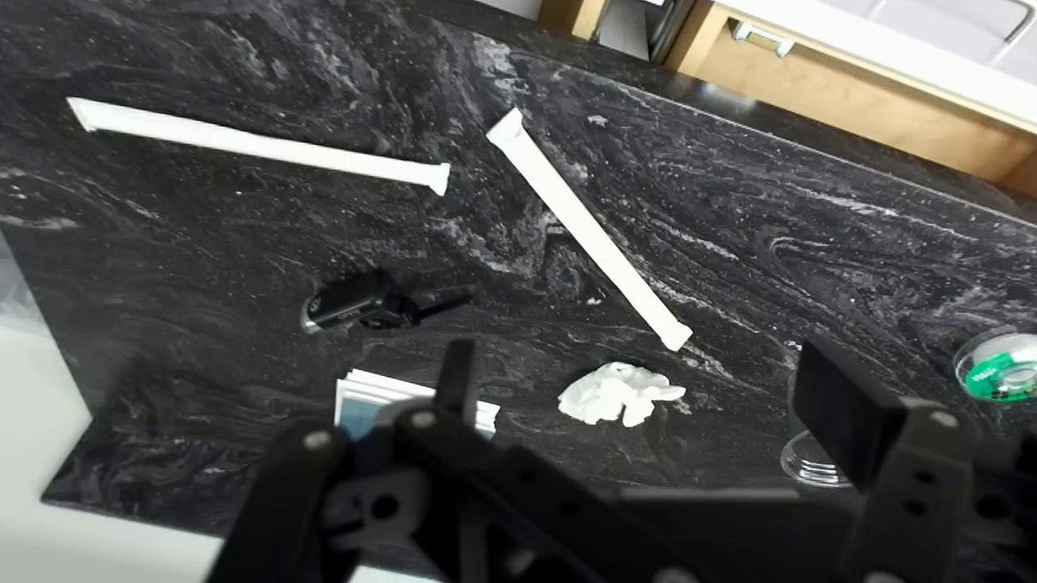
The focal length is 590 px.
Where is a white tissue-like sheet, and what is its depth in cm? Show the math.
Position in the image: (620, 385)
Opposite edges: (564, 390), (679, 397)
Apparent size = sqrt((679 - 564)^2 + (397 - 390)^2) = 115 px
Real size ≈ 10.3 cm
Distance from the camera = focal length * real size / apparent size = 590 * 10.3 / 115 = 52.8 cm
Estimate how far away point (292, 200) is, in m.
0.425
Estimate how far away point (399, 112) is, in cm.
36.4
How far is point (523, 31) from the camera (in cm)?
33.7
